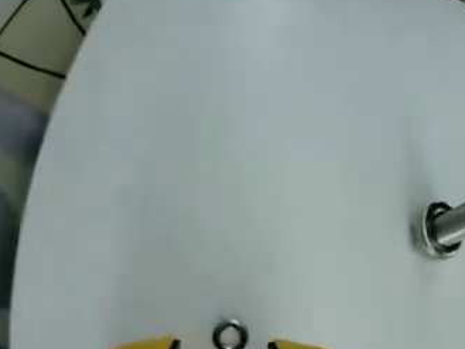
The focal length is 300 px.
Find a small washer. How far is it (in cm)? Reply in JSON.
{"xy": [229, 335], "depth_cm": 14.8}
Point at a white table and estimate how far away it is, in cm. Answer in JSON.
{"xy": [314, 79], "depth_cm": 19.5}
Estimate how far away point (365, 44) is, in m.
0.21
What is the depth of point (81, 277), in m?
0.16
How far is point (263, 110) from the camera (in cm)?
18.7
